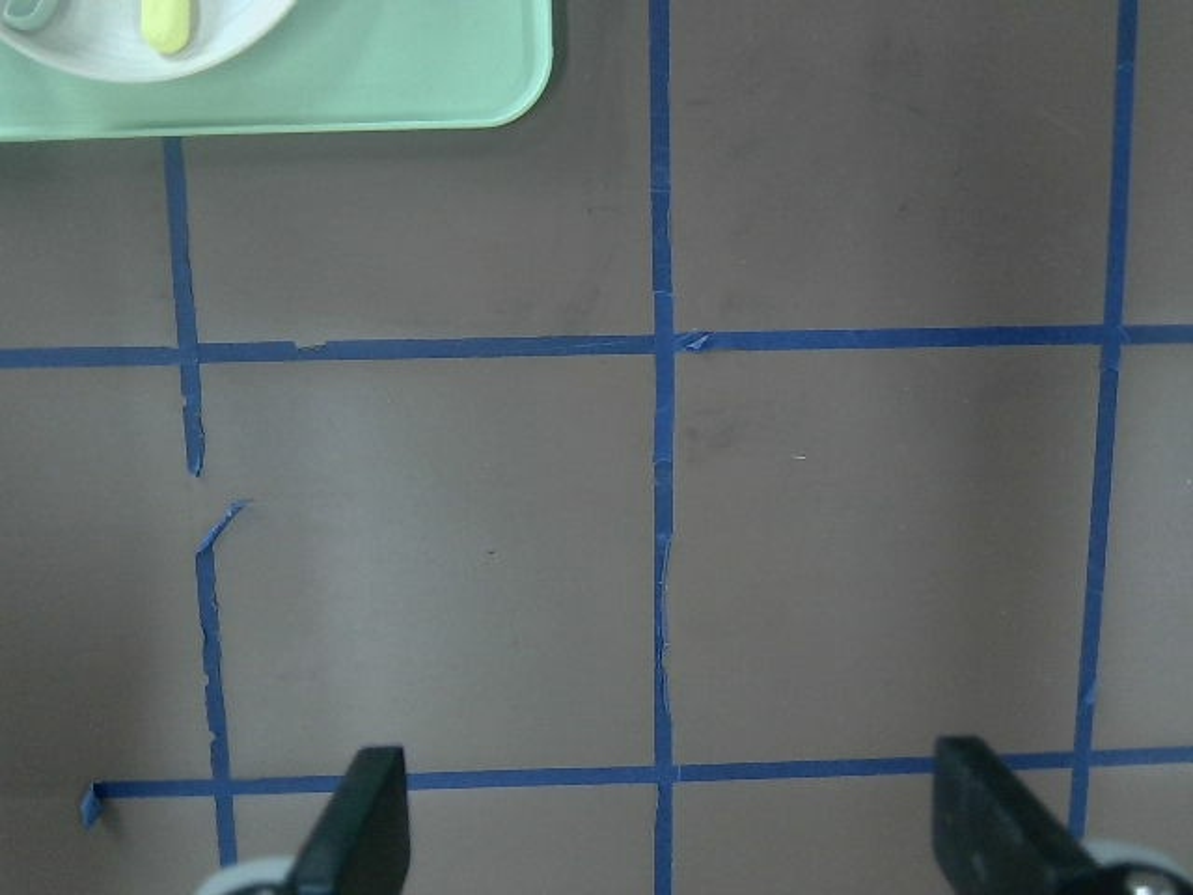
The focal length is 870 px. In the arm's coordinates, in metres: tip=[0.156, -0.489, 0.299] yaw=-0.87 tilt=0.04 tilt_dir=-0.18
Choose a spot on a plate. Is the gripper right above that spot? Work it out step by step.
Plate: pixel (94, 41)
Where the gripper would land: (608, 514)
Gap right in the image ≈ -0.246 m
Gap up in the image ≈ 0.240 m
Image right, in the arm's axes = (cos(yaw), sin(yaw)) = (cos(-0.87), sin(-0.87)) = (0.645, -0.764)
Image up, in the arm's axes = (-sin(yaw), cos(yaw)) = (0.764, 0.645)
Move = gap right · image right + gap up · image up = -0.246 · (0.645, -0.764) + 0.240 · (0.764, 0.645) = (0.025, 0.343) m
Goal = tip + move = (0.156, -0.489) + (0.025, 0.343) = (0.181, -0.146) m
Distance to move = √(0.025² + 0.343²) = 0.344 m
Lined up (within 0.02 m)? 0.344 ≥ 0.02, so no
